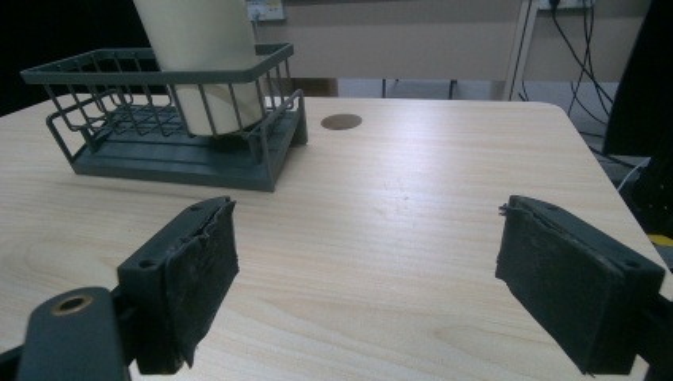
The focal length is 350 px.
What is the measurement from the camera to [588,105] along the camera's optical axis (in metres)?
1.459

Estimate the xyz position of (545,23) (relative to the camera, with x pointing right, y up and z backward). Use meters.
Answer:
(0.786, 0.632, -1.279)

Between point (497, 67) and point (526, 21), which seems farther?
point (497, 67)

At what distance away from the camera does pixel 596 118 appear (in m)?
1.457

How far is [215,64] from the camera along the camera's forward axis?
0.861ft

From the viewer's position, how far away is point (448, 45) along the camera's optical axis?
56.90 inches

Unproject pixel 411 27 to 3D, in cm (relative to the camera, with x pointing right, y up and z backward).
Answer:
(32.2, 68.9, -144.2)

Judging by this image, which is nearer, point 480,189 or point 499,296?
point 499,296

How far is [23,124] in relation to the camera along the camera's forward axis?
0.497 metres

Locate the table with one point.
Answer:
(413, 207)

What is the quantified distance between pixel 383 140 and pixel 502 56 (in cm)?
132.1

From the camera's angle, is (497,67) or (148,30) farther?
(497,67)

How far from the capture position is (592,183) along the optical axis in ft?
0.914

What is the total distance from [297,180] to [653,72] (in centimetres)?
130.9

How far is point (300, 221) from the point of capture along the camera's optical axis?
10.42 inches

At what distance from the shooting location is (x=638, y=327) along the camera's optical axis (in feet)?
0.210

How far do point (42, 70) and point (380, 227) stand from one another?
33.9 centimetres

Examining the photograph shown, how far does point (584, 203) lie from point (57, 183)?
0.476 meters
